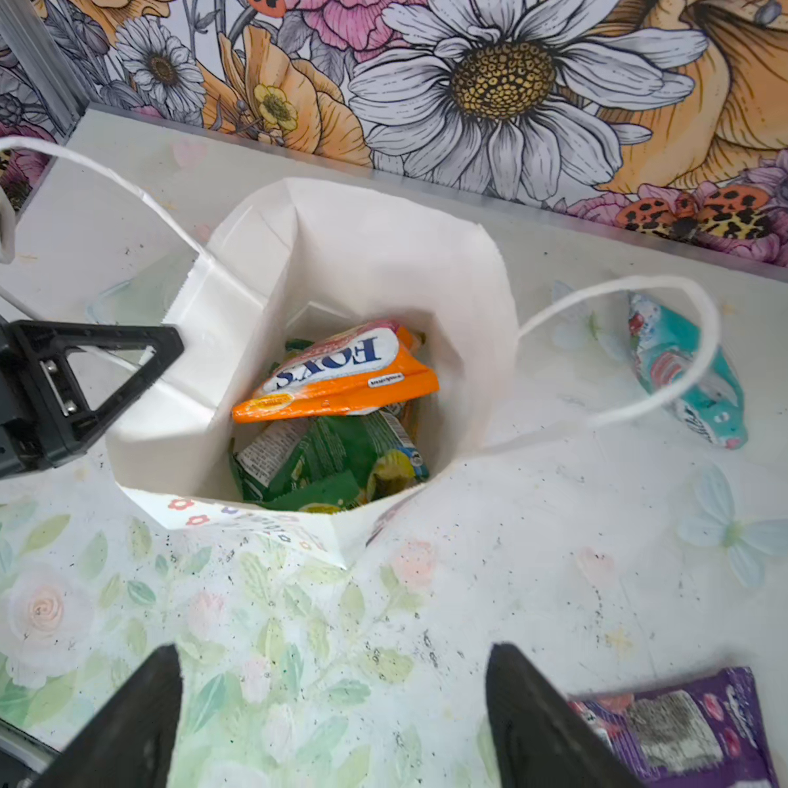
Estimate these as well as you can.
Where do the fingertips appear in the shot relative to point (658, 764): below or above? above
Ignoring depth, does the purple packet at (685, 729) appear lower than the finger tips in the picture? yes
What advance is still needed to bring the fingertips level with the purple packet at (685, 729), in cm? 15.5
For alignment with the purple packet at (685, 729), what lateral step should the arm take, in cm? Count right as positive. +29.8
